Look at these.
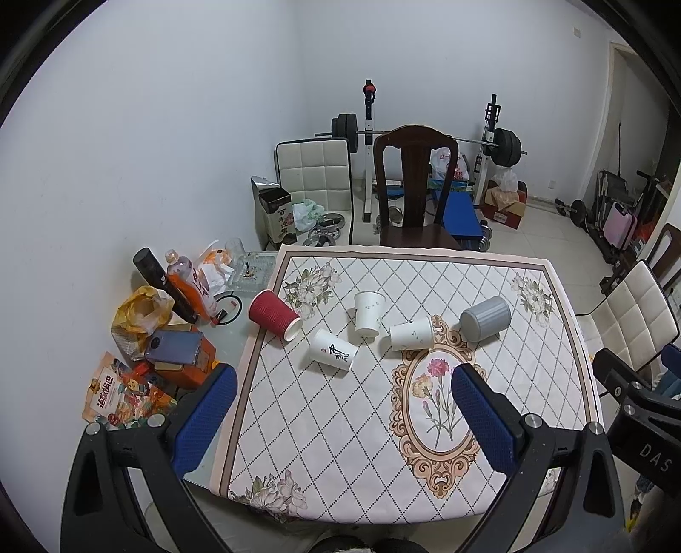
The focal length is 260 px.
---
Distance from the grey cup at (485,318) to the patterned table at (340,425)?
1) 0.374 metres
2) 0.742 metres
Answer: 1
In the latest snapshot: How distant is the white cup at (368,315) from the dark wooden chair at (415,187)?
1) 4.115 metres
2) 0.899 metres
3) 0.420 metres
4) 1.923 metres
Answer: 2
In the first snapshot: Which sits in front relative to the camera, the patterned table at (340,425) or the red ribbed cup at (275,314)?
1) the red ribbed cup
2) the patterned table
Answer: 2
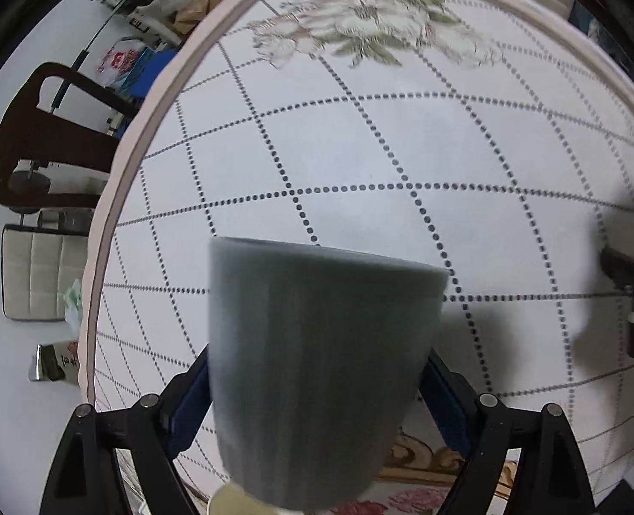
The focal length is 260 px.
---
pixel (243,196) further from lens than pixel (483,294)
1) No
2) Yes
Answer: 2
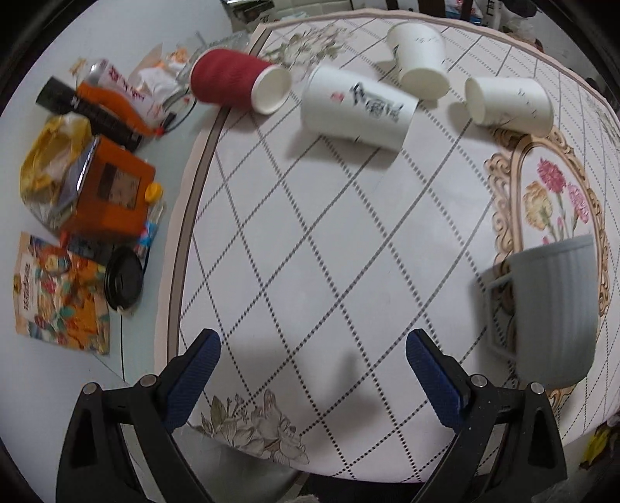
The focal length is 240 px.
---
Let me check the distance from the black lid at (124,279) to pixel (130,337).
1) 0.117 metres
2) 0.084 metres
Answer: 2
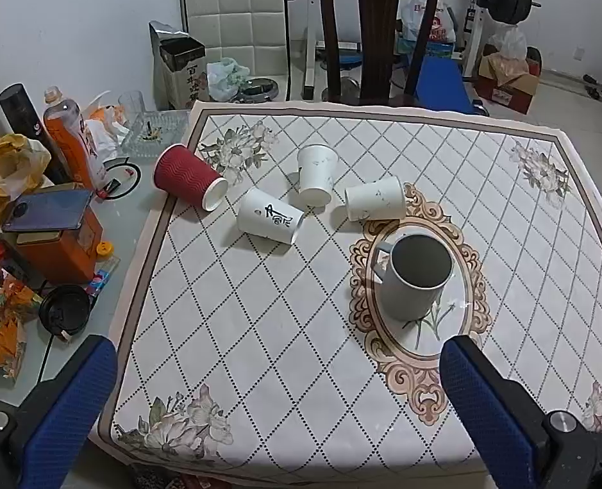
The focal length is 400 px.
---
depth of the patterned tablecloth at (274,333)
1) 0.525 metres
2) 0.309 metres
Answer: 1
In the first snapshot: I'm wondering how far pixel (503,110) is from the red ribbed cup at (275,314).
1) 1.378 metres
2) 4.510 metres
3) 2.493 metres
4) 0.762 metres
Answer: 3
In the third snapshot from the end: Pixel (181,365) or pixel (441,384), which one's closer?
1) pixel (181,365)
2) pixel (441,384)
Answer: 2
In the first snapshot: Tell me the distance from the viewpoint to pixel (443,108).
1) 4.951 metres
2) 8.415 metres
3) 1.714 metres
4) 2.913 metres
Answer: 3
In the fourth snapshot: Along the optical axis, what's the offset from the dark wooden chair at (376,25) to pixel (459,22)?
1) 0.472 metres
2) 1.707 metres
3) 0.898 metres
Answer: 3
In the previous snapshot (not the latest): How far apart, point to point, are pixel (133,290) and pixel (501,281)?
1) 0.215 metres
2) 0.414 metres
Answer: 2
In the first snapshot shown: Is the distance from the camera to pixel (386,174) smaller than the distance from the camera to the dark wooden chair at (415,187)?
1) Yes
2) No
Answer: 2
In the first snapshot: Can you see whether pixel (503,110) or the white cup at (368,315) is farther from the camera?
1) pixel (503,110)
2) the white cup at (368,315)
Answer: 1
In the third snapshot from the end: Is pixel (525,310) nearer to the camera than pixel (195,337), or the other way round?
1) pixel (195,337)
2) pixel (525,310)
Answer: 2
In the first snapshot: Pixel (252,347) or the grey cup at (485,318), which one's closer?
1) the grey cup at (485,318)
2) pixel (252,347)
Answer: 1
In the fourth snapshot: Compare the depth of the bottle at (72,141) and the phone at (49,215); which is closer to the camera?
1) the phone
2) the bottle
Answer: 1
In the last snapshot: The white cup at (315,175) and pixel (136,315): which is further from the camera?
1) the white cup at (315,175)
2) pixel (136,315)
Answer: 1
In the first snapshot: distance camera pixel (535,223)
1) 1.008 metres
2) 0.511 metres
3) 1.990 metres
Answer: 3
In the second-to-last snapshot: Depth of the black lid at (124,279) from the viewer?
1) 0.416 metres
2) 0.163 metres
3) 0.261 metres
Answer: 3
